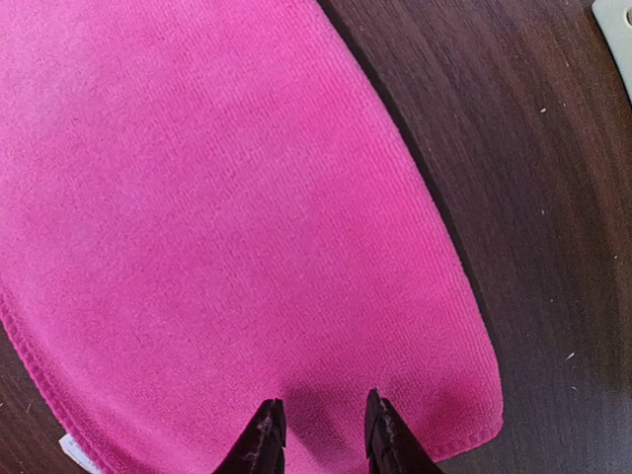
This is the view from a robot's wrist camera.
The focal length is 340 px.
Question: In 3D, how far are the fingertips from the white label at [69, 444]?
(a) 0.174 m (b) 0.123 m
Answer: b

Question: does the gripper need to shift left to line up with the pink towel at [224, 241]
(a) No (b) Yes
Answer: b

Question: how far is the pink towel at [224, 241] in front of gripper along the direction its pointing
(a) 0.024 m (b) 0.004 m (c) 0.013 m (d) 0.007 m
Answer: a

